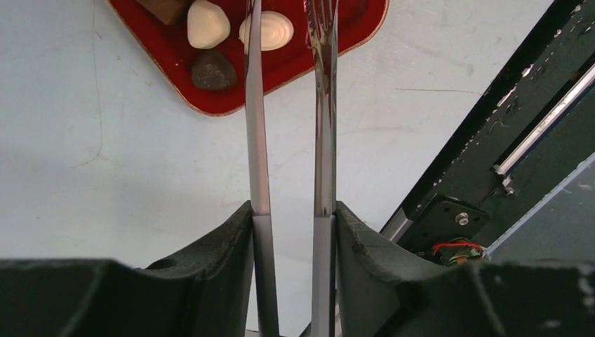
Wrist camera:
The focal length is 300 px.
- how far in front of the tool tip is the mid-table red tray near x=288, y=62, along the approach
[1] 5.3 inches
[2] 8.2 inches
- [1]
